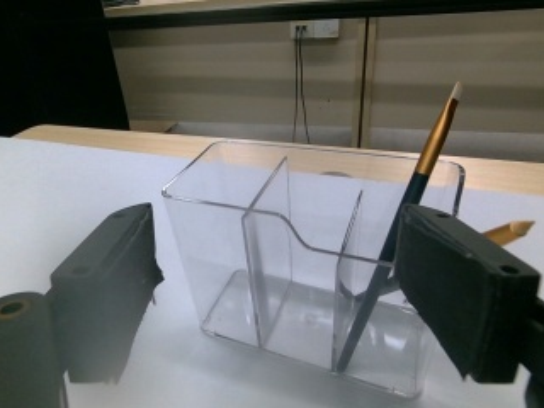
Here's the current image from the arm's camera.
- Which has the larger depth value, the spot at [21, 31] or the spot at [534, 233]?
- The spot at [21, 31]
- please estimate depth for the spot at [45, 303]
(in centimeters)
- 6.1 cm
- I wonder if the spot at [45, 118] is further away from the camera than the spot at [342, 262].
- Yes
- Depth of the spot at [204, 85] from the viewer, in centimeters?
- 158.1 cm
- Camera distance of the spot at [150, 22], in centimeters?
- 110.2 cm
